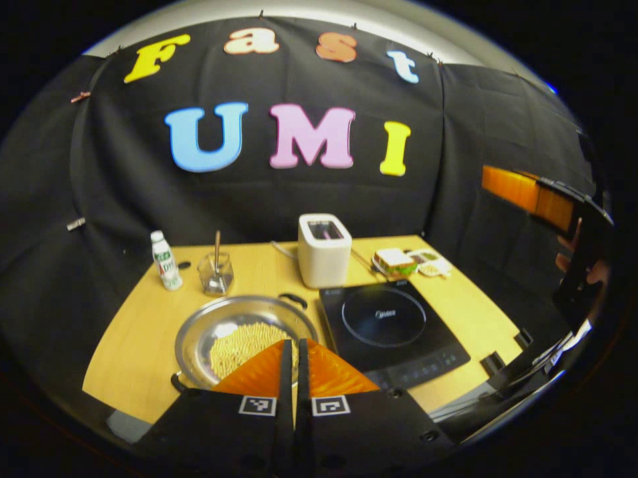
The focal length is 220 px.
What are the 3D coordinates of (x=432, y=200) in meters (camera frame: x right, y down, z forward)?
(0.649, -0.249, 1.070)

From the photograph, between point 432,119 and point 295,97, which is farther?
point 432,119

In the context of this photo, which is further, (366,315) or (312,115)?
(312,115)

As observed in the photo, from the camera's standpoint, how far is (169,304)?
46.0cm

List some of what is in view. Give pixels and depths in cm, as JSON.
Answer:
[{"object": "light wooden tabletop", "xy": [149, 332], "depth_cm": 34.2}]

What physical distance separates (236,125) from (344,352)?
2.839ft

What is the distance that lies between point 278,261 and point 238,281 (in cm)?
18.4

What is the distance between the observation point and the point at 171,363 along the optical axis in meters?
0.285

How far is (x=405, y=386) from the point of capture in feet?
0.824

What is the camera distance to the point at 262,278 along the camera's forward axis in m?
0.653

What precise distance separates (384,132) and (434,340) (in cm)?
90.9

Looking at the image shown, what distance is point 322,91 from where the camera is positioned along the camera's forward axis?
0.671m

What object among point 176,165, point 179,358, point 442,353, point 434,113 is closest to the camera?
point 179,358

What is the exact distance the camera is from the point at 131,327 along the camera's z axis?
33.4cm

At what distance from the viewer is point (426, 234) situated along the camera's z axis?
3.746ft

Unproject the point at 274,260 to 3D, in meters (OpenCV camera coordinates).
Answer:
(-0.166, 0.092, 0.774)

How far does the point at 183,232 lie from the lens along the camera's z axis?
2.562ft

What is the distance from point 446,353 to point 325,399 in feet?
1.315
